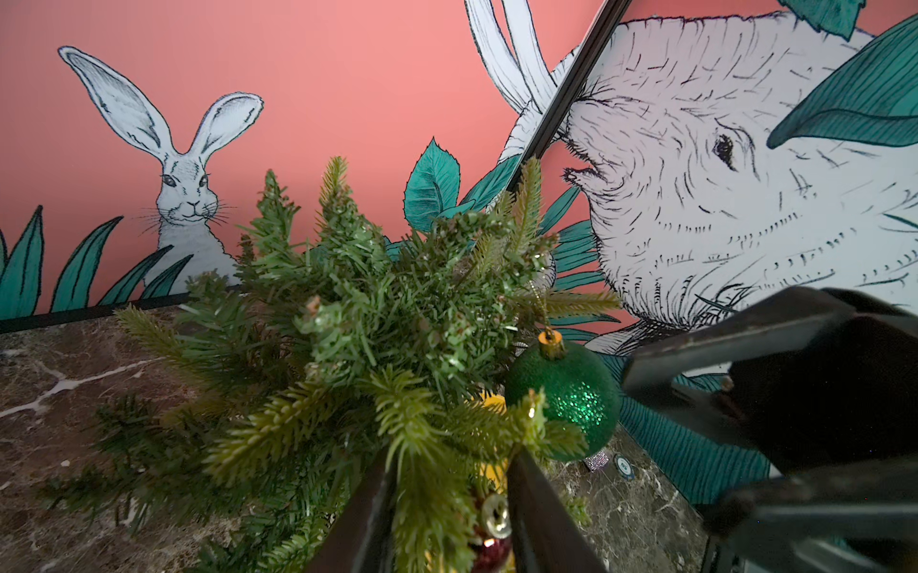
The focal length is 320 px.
(1) sideways move needed to align with the glittery green ball near (575, 378)? [inches]
Solution: 2.4 right
(2) How far forward of the tool tip is the glittery green ball near (575, 378), along the tool axis? [inches]
Solution: 2.2
